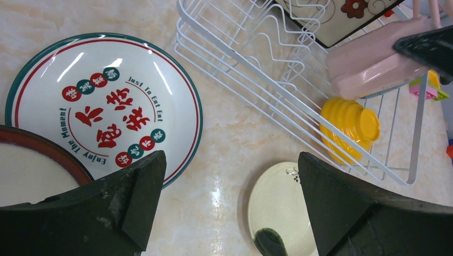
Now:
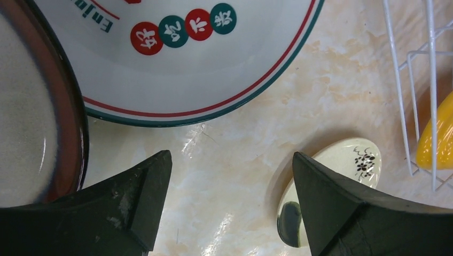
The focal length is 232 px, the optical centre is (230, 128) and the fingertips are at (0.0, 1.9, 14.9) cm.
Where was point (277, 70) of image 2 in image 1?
[195, 142]
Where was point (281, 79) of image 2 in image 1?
[207, 150]
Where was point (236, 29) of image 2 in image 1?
[166, 137]
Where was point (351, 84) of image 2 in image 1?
[255, 135]
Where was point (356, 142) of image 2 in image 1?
[282, 166]
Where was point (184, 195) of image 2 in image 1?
[177, 248]
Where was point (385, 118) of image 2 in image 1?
[297, 144]
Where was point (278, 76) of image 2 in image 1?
[197, 145]
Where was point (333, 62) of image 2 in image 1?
[234, 129]
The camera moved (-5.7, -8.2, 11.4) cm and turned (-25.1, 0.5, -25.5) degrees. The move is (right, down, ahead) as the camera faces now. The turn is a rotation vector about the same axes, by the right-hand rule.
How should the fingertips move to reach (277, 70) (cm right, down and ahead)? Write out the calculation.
Same point in image 1: (195, 142)
Lens distortion: small
Corrected for the turn = (195, 142) rotated by (25.1, -0.5, 25.5) degrees = (211, 20)
Shift in x = 211 − 277 = -66 px
Pixels from centre = 211 − 230 = -19 px
Depth = (focal length × move right − pixels from centre × move ahead) / shift = (232 × (-5.7) − (-19) × 11.4) / (-66) = (-1322.4 − (-216.6)) / (-66) = -1105.8 / (-66) = 16.8 cm
Right of the camera = (x − centre x) × depth / focal length = (277 − 230) × 16.8 / 232 = 3.4 cm
Down from the camera = (y − centre y) × depth / focal length = (70 − 128) × 16.8 / 232 = -4.2 cm
Offset = (right, down, depth) − fingertips = (3.4, -4.2, 16.8) − (0.0, 1.9, 14.9) = (3.4, -6.1, 1.9) cm
Is that point where the fingertips would close? no
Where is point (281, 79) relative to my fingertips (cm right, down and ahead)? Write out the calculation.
Same point in image 1: (207, 150)
Lens distortion: small
Corrected for the turn = (207, 150) rotated by (25.1, -0.5, 25.5) degrees = (219, 35)
Shift in x = 219 − 281 = -62 px
Pixels from centre = 219 − 230 = -11 px
Depth = (focal length × move right − pixels from centre × move ahead) / shift = (232 × (-5.7) − (-11) × 11.4) / (-62) = (-1322.4 − (-125.4)) / (-62) = -1197 / (-62) = 19.3 cm
Right of the camera = (x − centre x) × depth / focal length = (281 − 230) × 19.3 / 232 = 4.2 cm
Down from the camera = (y − centre y) × depth / focal length = (79 − 128) × 19.3 / 232 = -4.1 cm
Offset = (right, down, depth) − fingertips = (4.2, -4.1, 19.3) − (0.0, 1.9, 14.9) = (4.2, -6.0, 4.4) cm
Is that point where the fingertips would close? no
